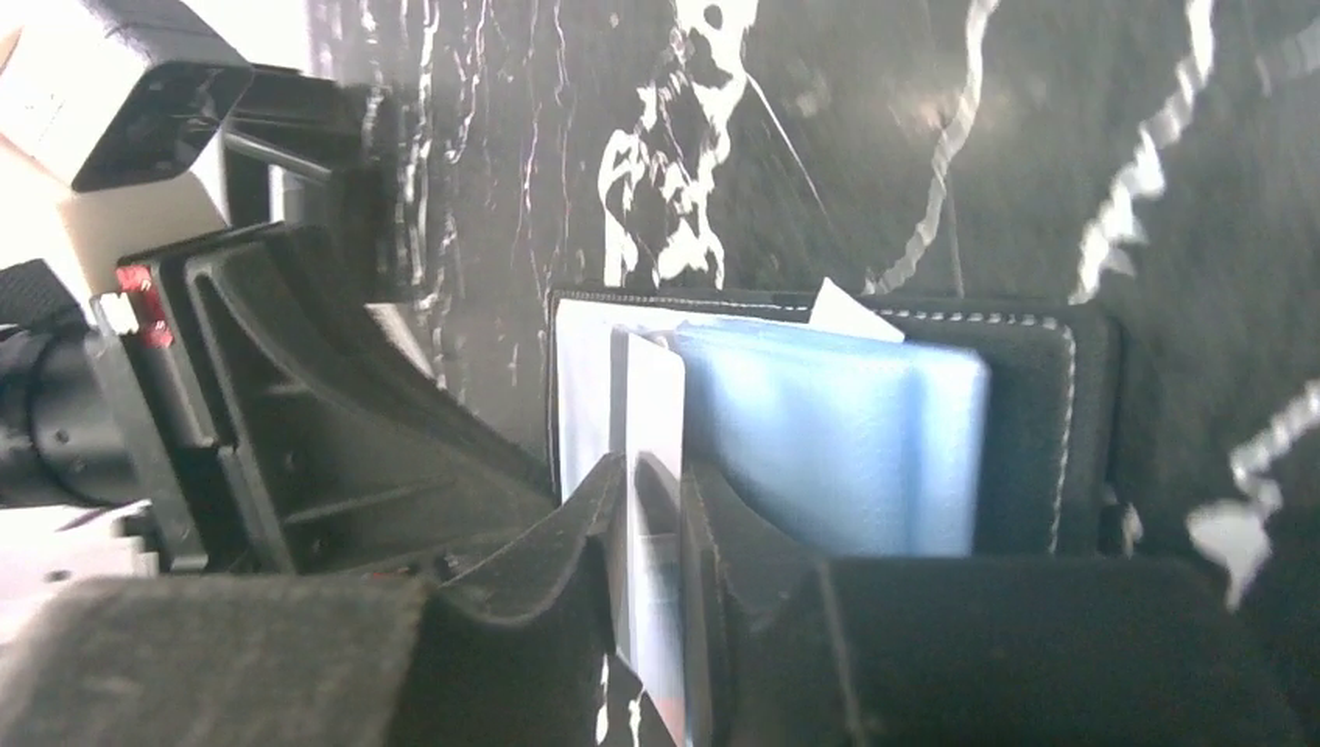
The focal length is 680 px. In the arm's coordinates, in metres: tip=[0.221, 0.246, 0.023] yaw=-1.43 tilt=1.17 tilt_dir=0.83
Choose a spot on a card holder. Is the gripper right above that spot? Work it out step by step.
Card holder: pixel (1046, 346)
Going straight down, the gripper lands at: (652, 466)
Offset right in the picture ~ 0.078 m
Offset up in the picture ~ 0.028 m
Picture right, in the arm's axes = (cos(yaw), sin(yaw)) = (cos(-1.43), sin(-1.43)) = (0.140, -0.990)
Picture up, in the arm's axes = (-sin(yaw), cos(yaw)) = (0.990, 0.140)
Move = offset right * picture right + offset up * picture up = 0.078 * (0.140, -0.990) + 0.028 * (0.990, 0.140) = (0.039, -0.073) m
New position = tip + move = (0.221, 0.246) + (0.039, -0.073) = (0.260, 0.173) m
Distance to move = sqrt(0.039**2 + (-0.073)**2) = 0.083 m
Lined up (within 0.02 m)? 0.083 >= 0.02, so no
